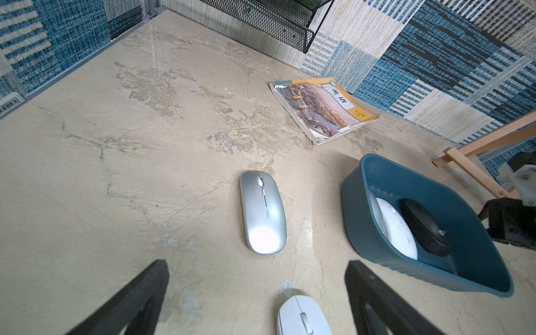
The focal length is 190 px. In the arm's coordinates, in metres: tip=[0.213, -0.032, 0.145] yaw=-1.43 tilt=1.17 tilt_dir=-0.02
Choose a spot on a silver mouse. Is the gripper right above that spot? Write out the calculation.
Silver mouse: at (265, 222)
Where the gripper would land: (214, 295)
Error right in the picture ≈ 0.047 m
Error up in the picture ≈ 0.069 m
Picture right, in the arm's axes = (cos(yaw), sin(yaw)) = (cos(-1.43), sin(-1.43)) = (0.140, -0.990)
Picture up, in the arm's axes = (-sin(yaw), cos(yaw)) = (0.990, 0.140)
Move = error right × picture right + error up × picture up = 0.047 × (0.140, -0.990) + 0.069 × (0.990, 0.140) = (0.075, -0.037) m
Target = tip + move = (0.213, -0.032) + (0.075, -0.037) = (0.288, -0.069) m
Distance to move = √(0.075² + (-0.037)²) = 0.084 m
Lined up (within 0.02 m)? 0.084 ≥ 0.02, so no
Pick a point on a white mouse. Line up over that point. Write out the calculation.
White mouse: at (300, 316)
Where the gripper would land: (214, 295)
Error right in the picture ≈ 0.086 m
Error up in the picture ≈ -0.016 m
Picture right, in the arm's axes = (cos(yaw), sin(yaw)) = (cos(-1.43), sin(-1.43)) = (0.140, -0.990)
Picture up, in the arm's axes = (-sin(yaw), cos(yaw)) = (0.990, 0.140)
Move = error right × picture right + error up × picture up = 0.086 × (0.140, -0.990) + (-0.016) × (0.990, 0.140) = (-0.004, -0.087) m
Target = tip + move = (0.213, -0.032) + (-0.004, -0.087) = (0.209, -0.119) m
Distance to move = √((-0.004)² + (-0.087)²) = 0.087 m
Already lined up (within 0.02 m)? 0.087 ≥ 0.02, so no
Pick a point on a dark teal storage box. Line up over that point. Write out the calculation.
Dark teal storage box: at (473, 269)
Where the gripper would land: (214, 295)
Error right in the picture ≈ 0.411 m
Error up in the picture ≈ 0.044 m
Picture right, in the arm's axes = (cos(yaw), sin(yaw)) = (cos(-1.43), sin(-1.43)) = (0.140, -0.990)
Picture up, in the arm's axes = (-sin(yaw), cos(yaw)) = (0.990, 0.140)
Move = error right × picture right + error up × picture up = 0.411 × (0.140, -0.990) + 0.044 × (0.990, 0.140) = (0.101, -0.401) m
Target = tip + move = (0.213, -0.032) + (0.101, -0.401) = (0.314, -0.433) m
Distance to move = √(0.101² + (-0.401)²) = 0.414 m
Already lined up (within 0.02 m)? 0.414 ≥ 0.02, so no
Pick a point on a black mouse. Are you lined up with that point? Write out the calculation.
Black mouse: at (430, 235)
Where the gripper would land: (214, 295)
Error right in the picture ≈ 0.340 m
Error up in the picture ≈ 0.086 m
Picture right, in the arm's axes = (cos(yaw), sin(yaw)) = (cos(-1.43), sin(-1.43)) = (0.140, -0.990)
Picture up, in the arm's axes = (-sin(yaw), cos(yaw)) = (0.990, 0.140)
Move = error right × picture right + error up × picture up = 0.340 × (0.140, -0.990) + 0.086 × (0.990, 0.140) = (0.133, -0.325) m
Target = tip + move = (0.213, -0.032) + (0.133, -0.325) = (0.346, -0.357) m
Distance to move = √(0.133² + (-0.325)²) = 0.351 m
Lined up (within 0.02 m)? 0.351 ≥ 0.02, so no
